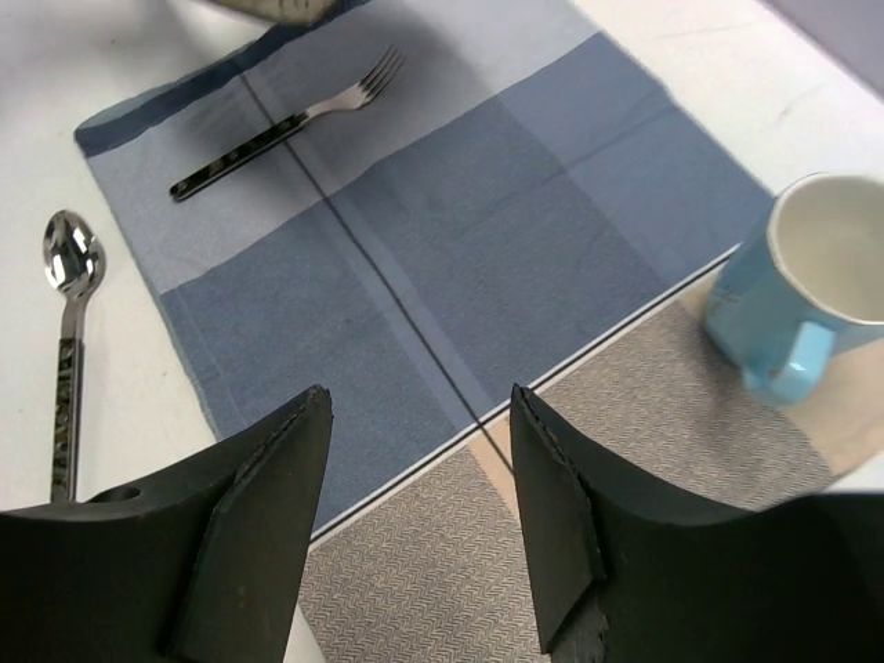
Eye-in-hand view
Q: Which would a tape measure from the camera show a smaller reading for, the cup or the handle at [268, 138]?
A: The cup.
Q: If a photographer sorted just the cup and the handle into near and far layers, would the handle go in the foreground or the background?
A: The background.
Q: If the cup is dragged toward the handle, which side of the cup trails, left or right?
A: Right.
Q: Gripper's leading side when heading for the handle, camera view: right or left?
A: Left.
